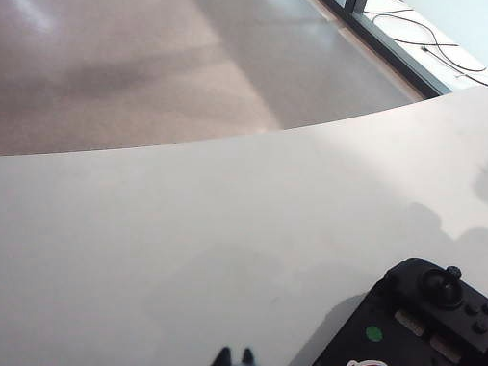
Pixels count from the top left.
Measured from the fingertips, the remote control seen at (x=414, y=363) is 20.5 cm away.
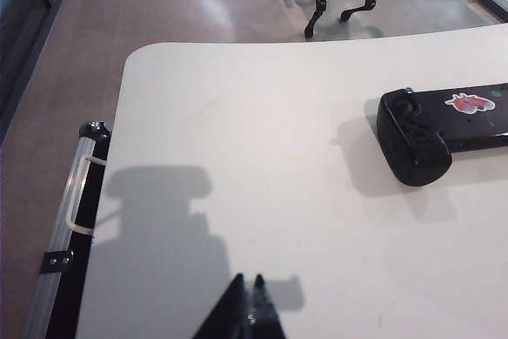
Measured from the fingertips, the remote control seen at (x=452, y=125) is 35.0 cm away.
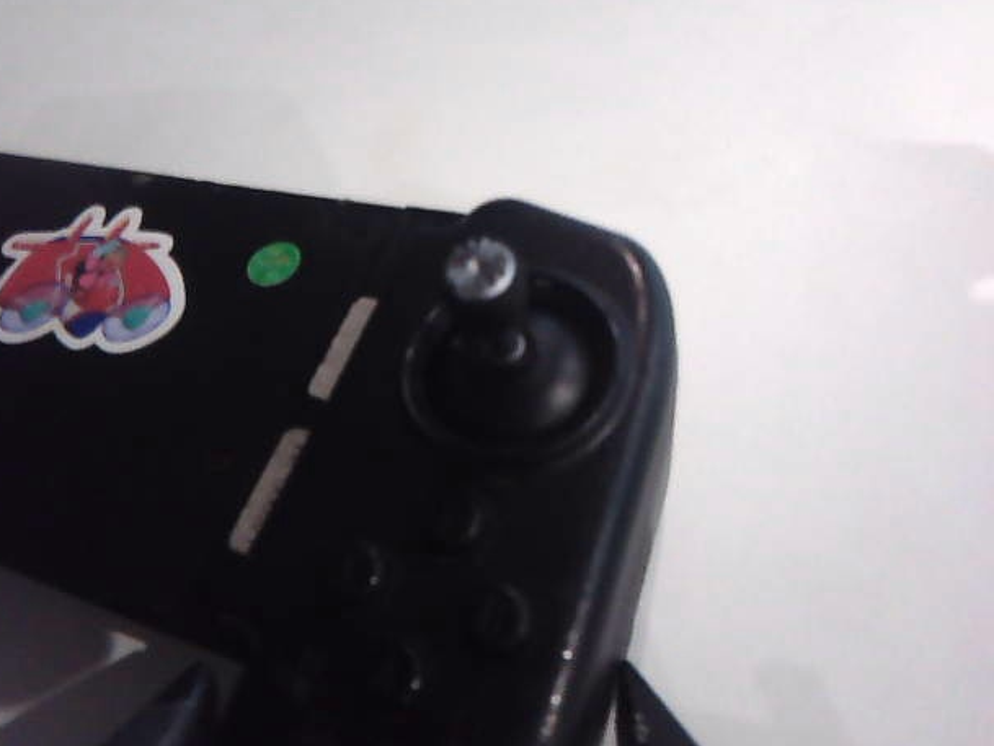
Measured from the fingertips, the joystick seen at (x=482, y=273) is 5.2 cm away.
